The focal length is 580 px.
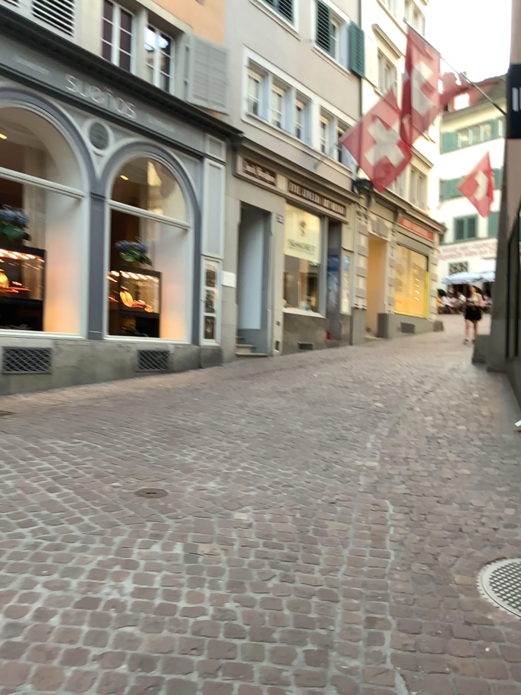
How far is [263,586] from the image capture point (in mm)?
2439

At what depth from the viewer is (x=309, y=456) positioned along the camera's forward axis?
4.45 metres

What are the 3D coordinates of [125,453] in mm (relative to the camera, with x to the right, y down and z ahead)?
(-970, 817, 4160)

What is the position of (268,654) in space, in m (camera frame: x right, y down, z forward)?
(0.03, 1.09, 2.00)

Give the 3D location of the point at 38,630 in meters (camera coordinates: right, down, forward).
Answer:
(-0.77, 1.01, 2.02)

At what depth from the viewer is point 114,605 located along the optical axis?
7.22 feet

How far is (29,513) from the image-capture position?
9.73ft

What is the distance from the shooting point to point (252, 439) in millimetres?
4832

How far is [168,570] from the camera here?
2.50 meters

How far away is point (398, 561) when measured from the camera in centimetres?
274

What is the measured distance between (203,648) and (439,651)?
33.0 inches

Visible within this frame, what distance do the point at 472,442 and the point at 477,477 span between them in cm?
93

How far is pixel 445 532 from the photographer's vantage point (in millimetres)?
3076

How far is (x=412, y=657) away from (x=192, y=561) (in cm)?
102

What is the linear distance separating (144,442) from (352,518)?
6.23 ft

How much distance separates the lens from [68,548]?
2621mm
